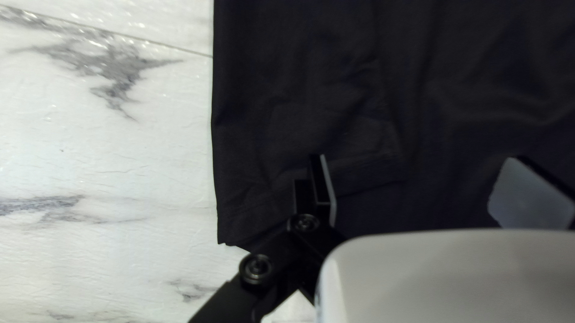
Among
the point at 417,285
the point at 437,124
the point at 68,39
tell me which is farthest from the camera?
the point at 437,124

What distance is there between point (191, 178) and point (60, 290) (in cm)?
15.7

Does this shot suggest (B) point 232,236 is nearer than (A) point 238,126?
No

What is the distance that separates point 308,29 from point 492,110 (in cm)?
14.4

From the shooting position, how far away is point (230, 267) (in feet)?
0.876

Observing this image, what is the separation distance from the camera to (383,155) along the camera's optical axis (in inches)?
9.17

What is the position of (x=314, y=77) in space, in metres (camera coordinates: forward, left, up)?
(0.210, -0.024, 0.057)

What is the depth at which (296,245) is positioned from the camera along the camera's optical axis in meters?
0.104

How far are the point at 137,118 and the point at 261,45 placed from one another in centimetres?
9.8

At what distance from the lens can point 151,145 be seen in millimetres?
224

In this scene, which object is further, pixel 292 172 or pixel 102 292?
pixel 102 292

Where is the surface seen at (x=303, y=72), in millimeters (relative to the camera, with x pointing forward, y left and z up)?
(208, -17, 60)

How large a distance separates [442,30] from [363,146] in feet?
0.295

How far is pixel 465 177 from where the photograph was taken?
0.802 ft

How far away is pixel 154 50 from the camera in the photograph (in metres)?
0.202

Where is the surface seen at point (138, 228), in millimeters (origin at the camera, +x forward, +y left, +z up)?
(249, 110, -51)

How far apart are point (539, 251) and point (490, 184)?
201 mm

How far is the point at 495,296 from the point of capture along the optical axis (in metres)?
0.064

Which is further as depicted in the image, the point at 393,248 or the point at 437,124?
the point at 437,124

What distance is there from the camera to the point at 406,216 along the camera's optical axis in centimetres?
25.4

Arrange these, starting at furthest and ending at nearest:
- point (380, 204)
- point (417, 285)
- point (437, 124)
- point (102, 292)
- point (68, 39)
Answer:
point (102, 292) → point (380, 204) → point (437, 124) → point (68, 39) → point (417, 285)

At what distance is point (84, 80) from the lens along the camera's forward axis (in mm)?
206

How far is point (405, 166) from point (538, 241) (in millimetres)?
165
